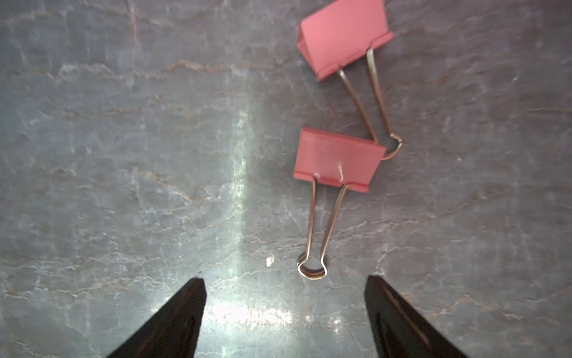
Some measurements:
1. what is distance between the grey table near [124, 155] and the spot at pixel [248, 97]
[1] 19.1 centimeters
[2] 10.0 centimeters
2
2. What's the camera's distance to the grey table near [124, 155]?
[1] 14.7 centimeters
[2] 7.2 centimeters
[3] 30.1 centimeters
1
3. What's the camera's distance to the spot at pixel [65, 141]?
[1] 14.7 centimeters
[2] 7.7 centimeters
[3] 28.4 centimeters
1
